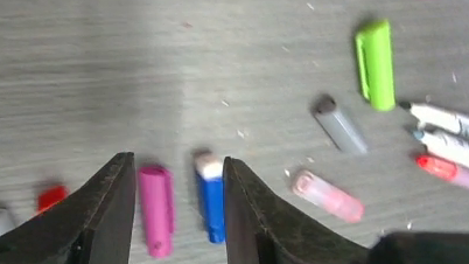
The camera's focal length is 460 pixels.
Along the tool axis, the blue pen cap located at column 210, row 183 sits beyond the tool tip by 0.019 m.
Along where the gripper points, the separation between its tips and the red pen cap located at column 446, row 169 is 0.049 m.
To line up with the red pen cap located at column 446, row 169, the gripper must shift right.
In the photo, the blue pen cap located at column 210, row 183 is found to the right of the gripper.
